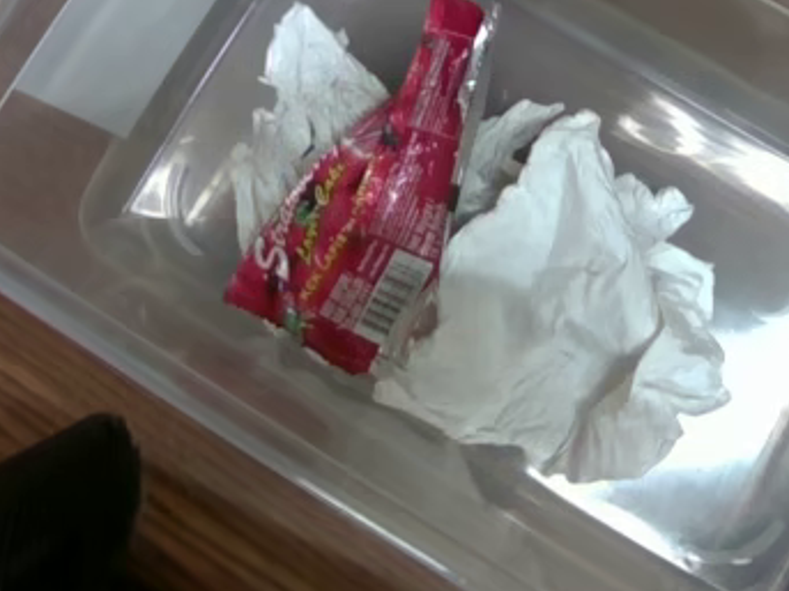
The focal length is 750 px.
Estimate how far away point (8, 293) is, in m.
0.196
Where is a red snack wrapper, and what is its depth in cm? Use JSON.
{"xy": [339, 270], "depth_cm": 26.4}
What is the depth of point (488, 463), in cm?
28.5
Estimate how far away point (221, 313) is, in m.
0.293
